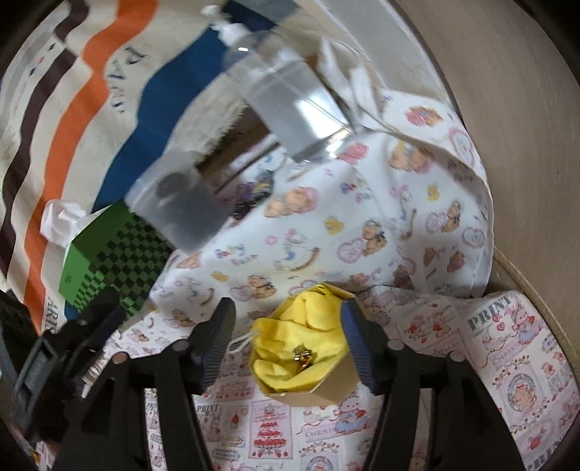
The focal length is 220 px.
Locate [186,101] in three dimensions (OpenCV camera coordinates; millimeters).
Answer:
(-114, -160, 193)

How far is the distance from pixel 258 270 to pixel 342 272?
0.087 metres

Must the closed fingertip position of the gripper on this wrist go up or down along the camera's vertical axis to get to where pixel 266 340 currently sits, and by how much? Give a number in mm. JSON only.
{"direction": "down", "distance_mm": 65}

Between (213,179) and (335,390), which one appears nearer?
(335,390)

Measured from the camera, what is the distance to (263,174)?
26.3cm

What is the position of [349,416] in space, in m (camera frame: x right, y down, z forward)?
(0.052, 0.144, 0.140)

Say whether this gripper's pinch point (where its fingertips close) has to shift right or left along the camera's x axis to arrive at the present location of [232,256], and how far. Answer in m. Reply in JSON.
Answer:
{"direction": "left", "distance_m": 0.055}

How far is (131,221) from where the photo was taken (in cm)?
28.9

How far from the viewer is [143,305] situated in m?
0.244

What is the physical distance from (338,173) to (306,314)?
0.145 m

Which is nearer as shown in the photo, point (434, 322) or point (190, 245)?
point (434, 322)

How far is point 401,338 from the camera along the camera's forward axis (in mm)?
176

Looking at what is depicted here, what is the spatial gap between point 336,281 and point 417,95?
21.3 cm

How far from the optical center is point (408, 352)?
0.224 ft

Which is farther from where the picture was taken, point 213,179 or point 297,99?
point 213,179

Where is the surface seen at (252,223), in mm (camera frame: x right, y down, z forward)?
(-33, -19, 199)

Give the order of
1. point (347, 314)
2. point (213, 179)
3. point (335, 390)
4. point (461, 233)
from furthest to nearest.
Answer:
point (213, 179) → point (461, 233) → point (335, 390) → point (347, 314)

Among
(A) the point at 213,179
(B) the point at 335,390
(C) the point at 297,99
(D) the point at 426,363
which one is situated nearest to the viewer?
(D) the point at 426,363

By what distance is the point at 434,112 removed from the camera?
0.137 meters

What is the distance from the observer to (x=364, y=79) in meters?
0.143

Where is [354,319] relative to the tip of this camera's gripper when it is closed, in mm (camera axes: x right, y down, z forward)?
(29, -2, -35)

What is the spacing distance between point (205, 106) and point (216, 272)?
18.5 cm

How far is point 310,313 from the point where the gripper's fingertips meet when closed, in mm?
105

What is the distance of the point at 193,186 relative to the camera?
0.220 m

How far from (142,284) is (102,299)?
161 mm

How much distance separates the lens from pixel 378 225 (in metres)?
0.202

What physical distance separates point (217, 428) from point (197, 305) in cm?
16.7
